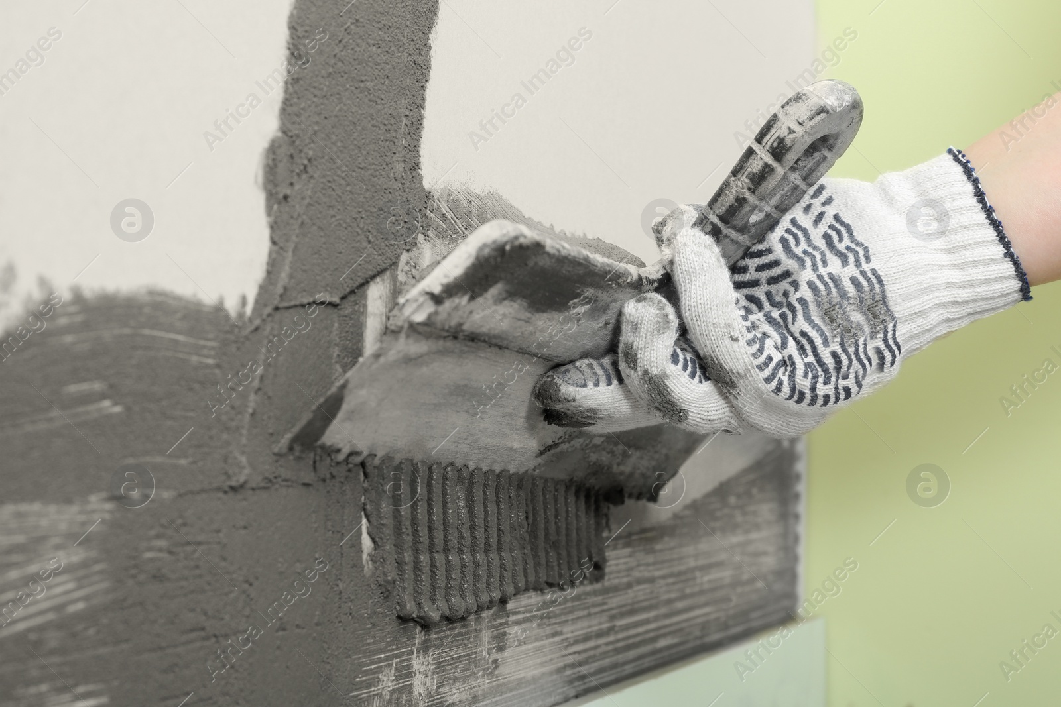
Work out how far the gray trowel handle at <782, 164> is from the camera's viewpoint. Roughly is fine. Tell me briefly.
About 404 mm from the camera.
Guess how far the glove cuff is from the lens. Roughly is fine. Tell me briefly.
441 mm from the camera.
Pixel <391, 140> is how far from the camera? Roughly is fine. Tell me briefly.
416 mm or so.
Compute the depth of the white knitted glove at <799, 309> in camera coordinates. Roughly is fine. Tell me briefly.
Estimated at 425 mm.
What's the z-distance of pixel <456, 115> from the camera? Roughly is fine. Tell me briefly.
Maybe 445 mm.
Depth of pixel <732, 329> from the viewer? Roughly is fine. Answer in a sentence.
The camera is 411 mm from pixel <732, 329>.
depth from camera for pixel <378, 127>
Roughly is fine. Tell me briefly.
411 mm.
